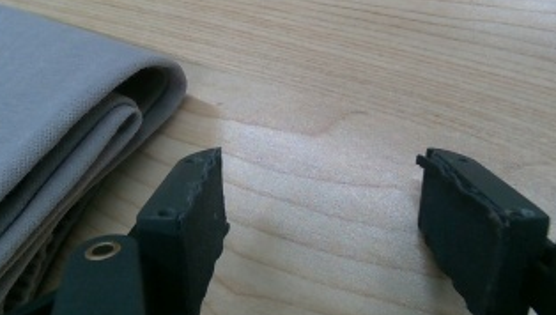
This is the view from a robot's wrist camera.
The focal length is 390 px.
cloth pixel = 25,128
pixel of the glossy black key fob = Not found.
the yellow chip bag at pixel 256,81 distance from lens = Yellow chip bag not found.
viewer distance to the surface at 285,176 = 12.3 cm.
